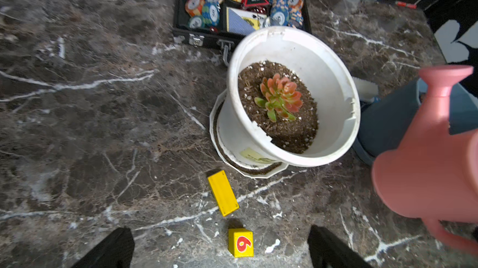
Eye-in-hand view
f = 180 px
Q1. Does the small spiky orange-and-green succulent at <279, 96> appear on the left or right relative to the tool tip?
A1. right

Q2. tool tip to the wide round white plastic pot at <341, 85>, in tool frame
Answer in metres.
A2. right 0.157, then up 0.030, then forward 0.177

Q3. Would the hand remain short of the small spiky orange-and-green succulent at <279, 96> following a 0.08 m forward move along its axis? Reply YES or NO.
A3. YES

